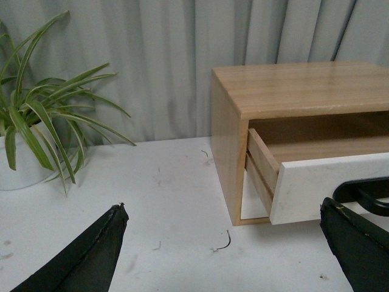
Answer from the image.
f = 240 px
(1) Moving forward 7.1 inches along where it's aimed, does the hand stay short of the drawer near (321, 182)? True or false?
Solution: false
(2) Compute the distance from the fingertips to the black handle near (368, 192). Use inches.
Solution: 8.8 inches
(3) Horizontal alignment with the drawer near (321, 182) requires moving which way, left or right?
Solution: right
